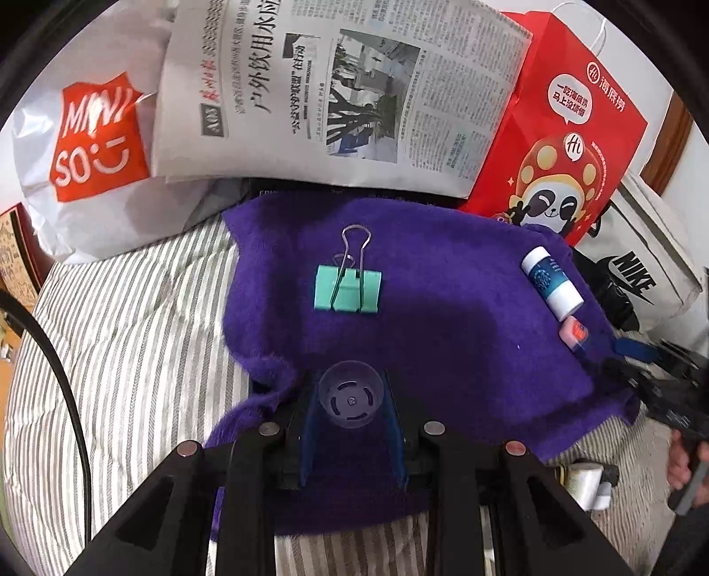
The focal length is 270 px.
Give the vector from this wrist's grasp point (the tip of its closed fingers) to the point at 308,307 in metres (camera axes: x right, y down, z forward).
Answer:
(-0.026, -0.035, 0.040)

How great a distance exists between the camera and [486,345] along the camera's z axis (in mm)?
183

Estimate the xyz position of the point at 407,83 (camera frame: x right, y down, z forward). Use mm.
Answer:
(43, -168, 149)

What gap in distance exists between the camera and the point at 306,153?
149 millimetres

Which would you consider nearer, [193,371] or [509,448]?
[509,448]

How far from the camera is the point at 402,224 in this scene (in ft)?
0.718

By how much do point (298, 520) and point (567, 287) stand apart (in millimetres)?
285

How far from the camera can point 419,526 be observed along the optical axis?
4.28 inches

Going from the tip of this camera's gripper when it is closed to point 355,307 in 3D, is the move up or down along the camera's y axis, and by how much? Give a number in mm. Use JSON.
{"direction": "up", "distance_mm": 35}

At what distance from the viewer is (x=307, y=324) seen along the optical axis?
164 mm

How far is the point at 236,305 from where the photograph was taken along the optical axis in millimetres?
132

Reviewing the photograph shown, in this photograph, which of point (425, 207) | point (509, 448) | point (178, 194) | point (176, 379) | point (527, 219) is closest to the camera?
point (509, 448)

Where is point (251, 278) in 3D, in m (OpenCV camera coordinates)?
(-0.055, -0.016, 0.143)

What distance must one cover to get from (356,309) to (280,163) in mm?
102

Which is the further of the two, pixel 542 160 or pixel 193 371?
pixel 542 160

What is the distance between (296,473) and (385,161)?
203 millimetres

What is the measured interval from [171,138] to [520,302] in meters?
0.284

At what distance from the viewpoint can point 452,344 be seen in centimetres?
17.9

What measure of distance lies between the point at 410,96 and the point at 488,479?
9.18 inches

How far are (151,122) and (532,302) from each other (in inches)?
13.10

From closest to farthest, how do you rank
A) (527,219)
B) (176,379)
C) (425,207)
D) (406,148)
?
(176,379)
(406,148)
(425,207)
(527,219)

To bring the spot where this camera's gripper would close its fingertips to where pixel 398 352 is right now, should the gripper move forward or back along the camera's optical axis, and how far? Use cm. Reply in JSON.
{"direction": "forward", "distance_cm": 3.7}

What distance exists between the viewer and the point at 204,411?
128 mm

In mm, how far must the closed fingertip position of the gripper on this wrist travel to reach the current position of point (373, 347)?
40

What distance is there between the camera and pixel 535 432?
14.5 cm

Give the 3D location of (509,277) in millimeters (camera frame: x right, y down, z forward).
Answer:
(162, -31, 241)

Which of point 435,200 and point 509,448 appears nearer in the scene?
point 509,448
